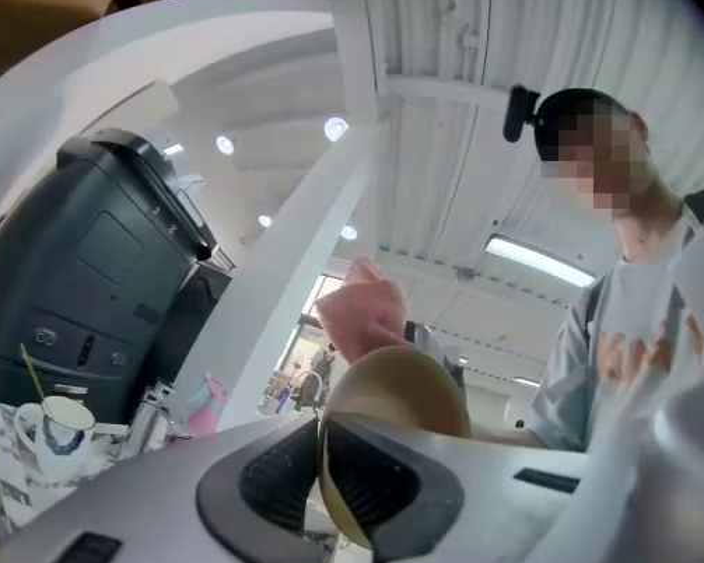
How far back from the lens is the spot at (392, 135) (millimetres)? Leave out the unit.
1591
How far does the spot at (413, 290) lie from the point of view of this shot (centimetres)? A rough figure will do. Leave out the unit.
328
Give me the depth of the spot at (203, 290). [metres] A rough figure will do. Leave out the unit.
0.83
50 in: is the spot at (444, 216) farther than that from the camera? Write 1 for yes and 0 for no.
1
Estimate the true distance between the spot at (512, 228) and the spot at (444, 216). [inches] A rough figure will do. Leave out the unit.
27
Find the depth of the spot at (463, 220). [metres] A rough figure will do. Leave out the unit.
2.03
